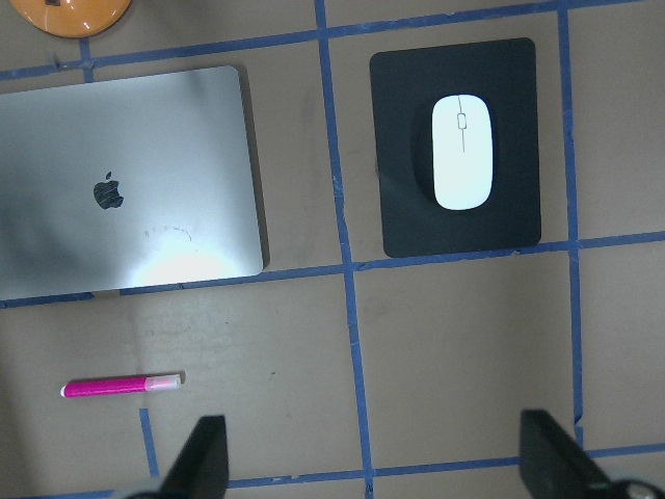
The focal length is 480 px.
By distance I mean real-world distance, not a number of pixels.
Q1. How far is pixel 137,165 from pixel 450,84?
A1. About 332 mm

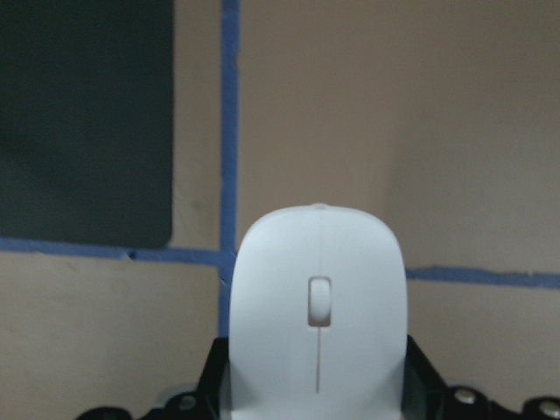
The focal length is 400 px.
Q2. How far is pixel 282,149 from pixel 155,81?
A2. About 79 mm

